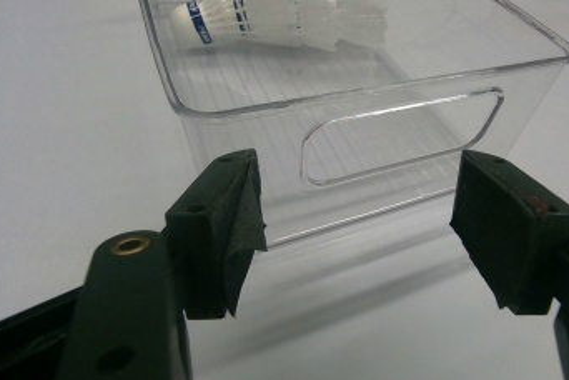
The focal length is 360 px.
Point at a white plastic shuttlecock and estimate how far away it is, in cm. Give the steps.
Position in the image: (283, 22)
Edge pixels: (172, 25), (386, 25)
Size in the image = 386 - 172 = 214 px
Physical size: about 17.2 cm
Depth = focal length * physical size / size in the image = 360 * 17.2 / 214 = 28.9 cm
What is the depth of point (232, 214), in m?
0.083
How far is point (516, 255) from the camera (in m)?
0.083
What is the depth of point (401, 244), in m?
0.172
